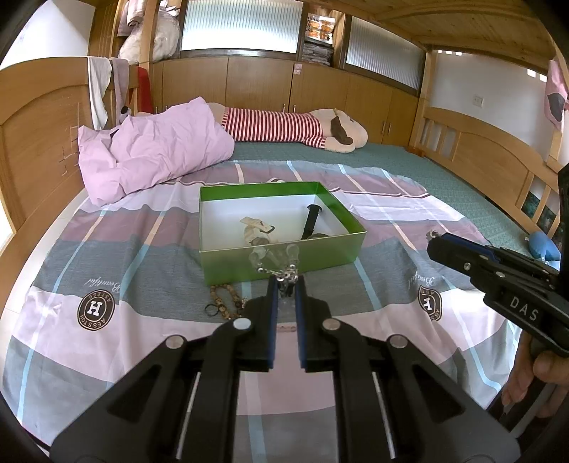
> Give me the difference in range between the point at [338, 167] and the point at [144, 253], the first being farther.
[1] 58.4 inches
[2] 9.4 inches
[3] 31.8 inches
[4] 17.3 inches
4
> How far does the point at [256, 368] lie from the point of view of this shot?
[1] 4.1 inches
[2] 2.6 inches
2
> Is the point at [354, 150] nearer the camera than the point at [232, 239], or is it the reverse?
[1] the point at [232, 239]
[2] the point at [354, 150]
1
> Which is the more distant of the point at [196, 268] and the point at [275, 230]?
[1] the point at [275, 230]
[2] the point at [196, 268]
1
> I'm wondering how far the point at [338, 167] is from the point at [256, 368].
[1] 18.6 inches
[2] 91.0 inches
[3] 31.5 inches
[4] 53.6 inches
3
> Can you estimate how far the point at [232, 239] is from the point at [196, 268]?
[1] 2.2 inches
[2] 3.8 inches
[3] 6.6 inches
2
